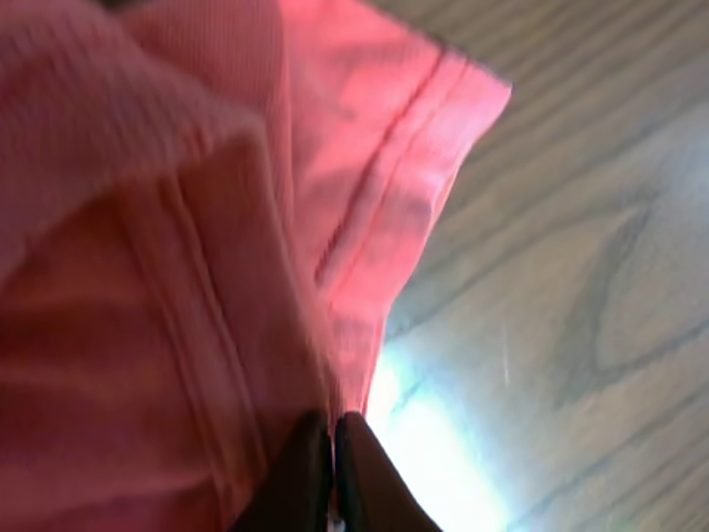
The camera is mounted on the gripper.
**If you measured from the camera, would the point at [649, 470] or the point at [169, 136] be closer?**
The point at [169, 136]

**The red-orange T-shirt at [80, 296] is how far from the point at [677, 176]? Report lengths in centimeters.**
Around 16.1 centimeters

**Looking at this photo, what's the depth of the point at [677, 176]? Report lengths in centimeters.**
Around 14.5 centimeters

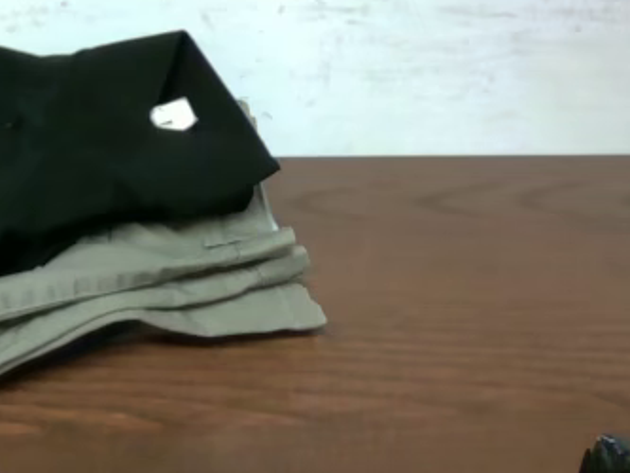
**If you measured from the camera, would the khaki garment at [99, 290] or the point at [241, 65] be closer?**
The khaki garment at [99, 290]

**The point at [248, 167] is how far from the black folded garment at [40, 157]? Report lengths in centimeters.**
Around 12.4 centimeters

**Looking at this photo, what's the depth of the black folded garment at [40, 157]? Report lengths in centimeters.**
Around 32.9 centimeters

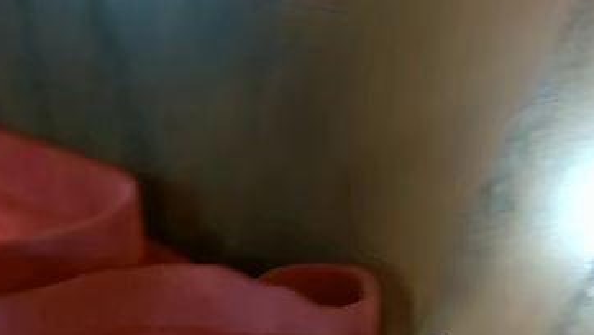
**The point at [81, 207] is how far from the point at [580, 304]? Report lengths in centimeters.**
Around 9.2 centimeters

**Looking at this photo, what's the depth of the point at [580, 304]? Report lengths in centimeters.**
Around 9.0 centimeters

